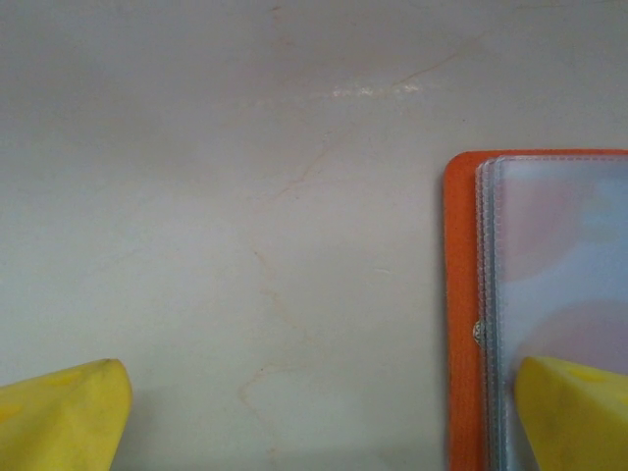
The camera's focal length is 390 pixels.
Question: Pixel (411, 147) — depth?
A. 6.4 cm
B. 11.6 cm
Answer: B

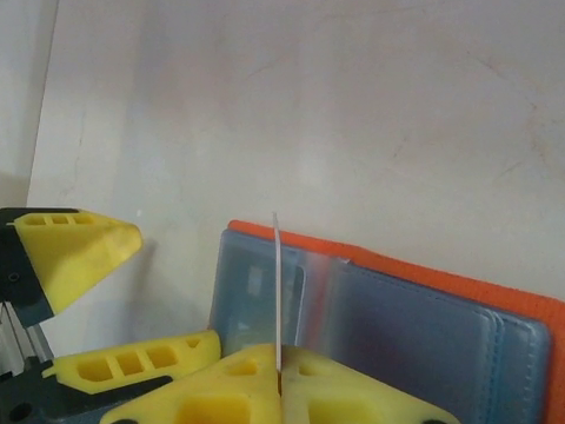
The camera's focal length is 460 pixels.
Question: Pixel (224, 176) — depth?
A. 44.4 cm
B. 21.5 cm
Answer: B

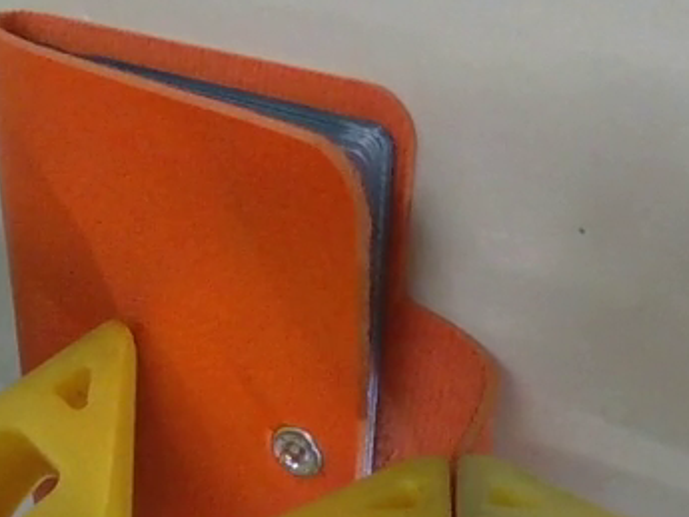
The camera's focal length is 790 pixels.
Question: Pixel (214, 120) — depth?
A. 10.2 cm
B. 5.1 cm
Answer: A

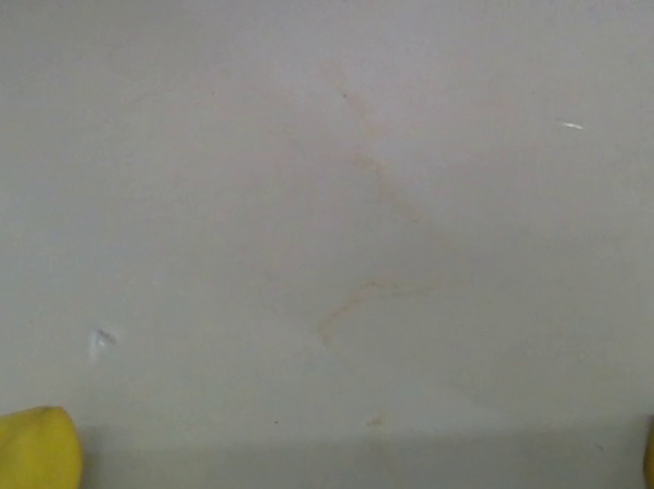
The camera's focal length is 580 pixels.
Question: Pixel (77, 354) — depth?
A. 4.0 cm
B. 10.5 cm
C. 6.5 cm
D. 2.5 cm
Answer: B

